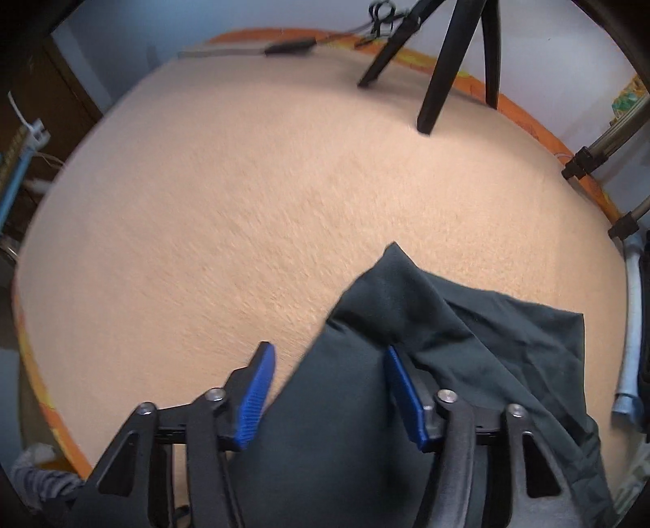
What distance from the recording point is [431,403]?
2.64 inches

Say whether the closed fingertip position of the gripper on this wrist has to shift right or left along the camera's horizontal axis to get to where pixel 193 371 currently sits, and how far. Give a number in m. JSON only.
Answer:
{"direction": "left", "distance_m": 0.060}

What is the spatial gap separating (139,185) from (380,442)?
19.5 centimetres

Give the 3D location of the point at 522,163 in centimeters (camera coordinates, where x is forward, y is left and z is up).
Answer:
(12.2, -13.4, 7.9)

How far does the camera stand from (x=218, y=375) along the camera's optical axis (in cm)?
9.7

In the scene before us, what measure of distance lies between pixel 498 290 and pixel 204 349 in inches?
5.46

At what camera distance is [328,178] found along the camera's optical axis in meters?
0.117

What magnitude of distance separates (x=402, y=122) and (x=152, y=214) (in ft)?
0.508

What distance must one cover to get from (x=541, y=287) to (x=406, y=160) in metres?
0.103

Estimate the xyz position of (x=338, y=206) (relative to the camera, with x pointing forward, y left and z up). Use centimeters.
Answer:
(11.3, -0.5, 3.3)

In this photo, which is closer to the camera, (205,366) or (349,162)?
(205,366)

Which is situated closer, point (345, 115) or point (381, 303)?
point (381, 303)

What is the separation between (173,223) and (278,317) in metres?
0.077

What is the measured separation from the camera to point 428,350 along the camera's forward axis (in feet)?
0.327

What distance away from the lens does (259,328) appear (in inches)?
3.99

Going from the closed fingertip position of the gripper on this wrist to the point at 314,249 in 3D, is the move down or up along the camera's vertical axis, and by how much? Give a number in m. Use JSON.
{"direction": "up", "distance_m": 0.049}

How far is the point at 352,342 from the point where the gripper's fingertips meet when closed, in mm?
31

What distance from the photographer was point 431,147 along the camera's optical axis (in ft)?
0.400

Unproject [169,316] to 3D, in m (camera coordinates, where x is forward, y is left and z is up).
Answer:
(0.103, 0.074, -0.018)

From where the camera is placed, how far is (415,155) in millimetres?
120

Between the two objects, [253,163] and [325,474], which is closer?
[325,474]

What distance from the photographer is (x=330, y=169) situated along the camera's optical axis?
0.118 m

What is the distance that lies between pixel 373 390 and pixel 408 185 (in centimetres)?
9.7

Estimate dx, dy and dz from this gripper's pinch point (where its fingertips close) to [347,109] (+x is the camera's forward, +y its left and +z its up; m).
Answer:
(0.001, -0.012, 0.139)

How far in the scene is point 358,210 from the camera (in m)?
0.112
